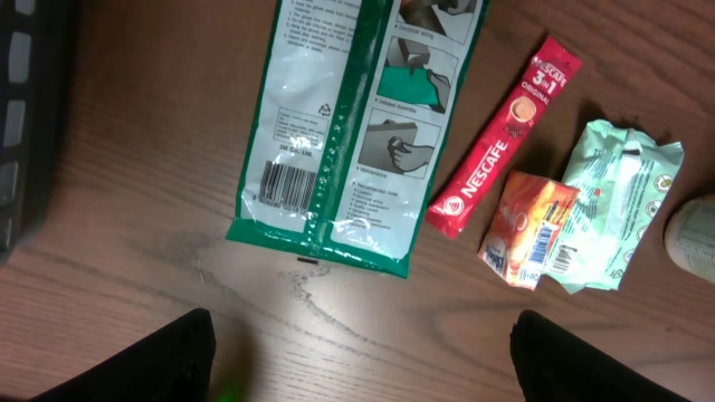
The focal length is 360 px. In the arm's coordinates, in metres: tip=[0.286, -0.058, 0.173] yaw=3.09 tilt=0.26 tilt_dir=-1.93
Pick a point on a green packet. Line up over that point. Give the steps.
Green packet: pixel (369, 59)
Spot straight below the gripper: (340, 199)
Offset right in the image ≈ 0.019 m
Offset up in the image ≈ 0.094 m
Image right, in the arm's axes = (cos(yaw), sin(yaw)) = (cos(3.09), sin(3.09)) = (-0.999, 0.052)
Image up, in the arm's axes = (-sin(yaw), cos(yaw)) = (-0.052, -0.999)
Move = offset right · image right + offset up · image up = 0.019 · (-0.999, 0.052) + 0.094 · (-0.052, -0.999) = (-0.024, -0.093) m
Target = tip + move = (0.286, -0.058) + (-0.024, -0.093) = (0.262, -0.151) m
Length of the move = √((-0.024)² + (-0.093)²) = 0.096 m
Lined up already (within 0.02 m)? 0.096 ≥ 0.02, so no
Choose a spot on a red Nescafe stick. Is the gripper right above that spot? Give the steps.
Red Nescafe stick: pixel (554, 65)
Spot straight below the gripper: (340, 199)
Offset right in the image ≈ 0.150 m
Offset up in the image ≈ 0.095 m
Image right, in the arm's axes = (cos(yaw), sin(yaw)) = (cos(3.09), sin(3.09)) = (-0.999, 0.052)
Image up, in the arm's axes = (-sin(yaw), cos(yaw)) = (-0.052, -0.999)
Move = offset right · image right + offset up · image up = 0.150 · (-0.999, 0.052) + 0.095 · (-0.052, -0.999) = (-0.155, -0.087) m
Target = tip + move = (0.286, -0.058) + (-0.155, -0.087) = (0.131, -0.145) m
Length of the move = √((-0.155)² + (-0.087)²) = 0.178 m
Lined up (within 0.02 m)? 0.178 ≥ 0.02, so no
